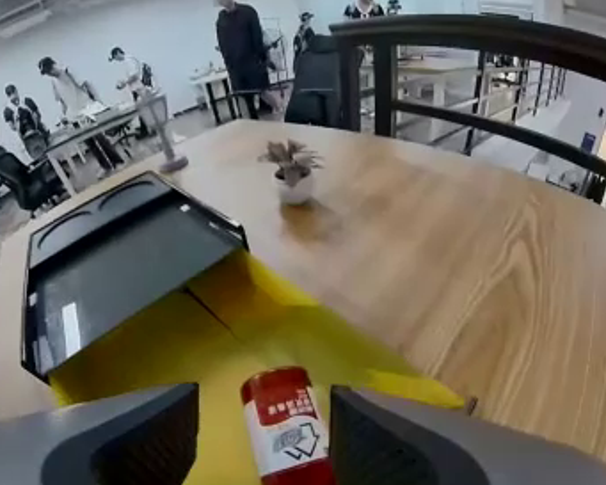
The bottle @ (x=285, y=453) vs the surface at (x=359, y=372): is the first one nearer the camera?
Yes
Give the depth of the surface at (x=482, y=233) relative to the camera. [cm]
31.3 cm
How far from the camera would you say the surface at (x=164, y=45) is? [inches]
180.5 in
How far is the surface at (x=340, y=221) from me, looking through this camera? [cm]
35.5 cm
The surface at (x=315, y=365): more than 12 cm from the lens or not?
Yes
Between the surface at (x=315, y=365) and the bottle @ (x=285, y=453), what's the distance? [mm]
84 mm
